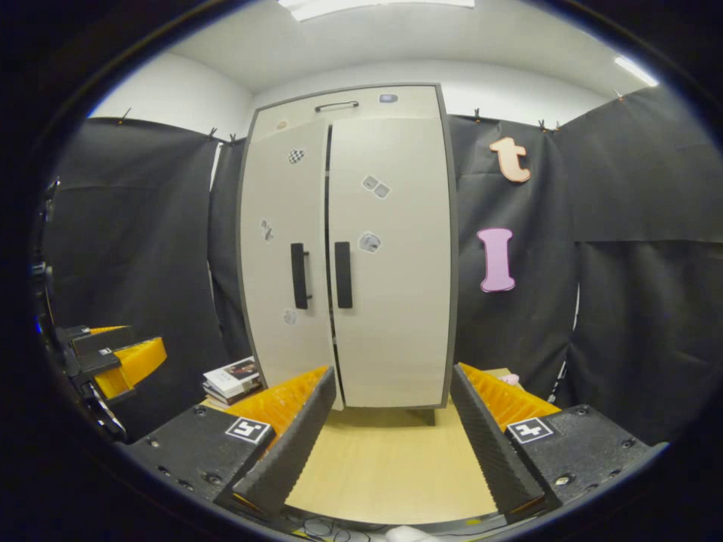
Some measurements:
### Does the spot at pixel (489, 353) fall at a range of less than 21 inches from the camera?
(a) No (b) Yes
a

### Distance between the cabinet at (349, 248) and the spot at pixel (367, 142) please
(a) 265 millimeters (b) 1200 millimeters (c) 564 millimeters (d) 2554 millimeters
a

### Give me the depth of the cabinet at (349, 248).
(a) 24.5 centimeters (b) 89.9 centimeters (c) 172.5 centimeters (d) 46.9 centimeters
d

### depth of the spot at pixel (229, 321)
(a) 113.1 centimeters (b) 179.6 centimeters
a

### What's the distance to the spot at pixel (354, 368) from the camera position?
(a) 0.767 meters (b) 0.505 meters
b

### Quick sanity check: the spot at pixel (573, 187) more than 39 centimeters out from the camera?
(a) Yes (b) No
a

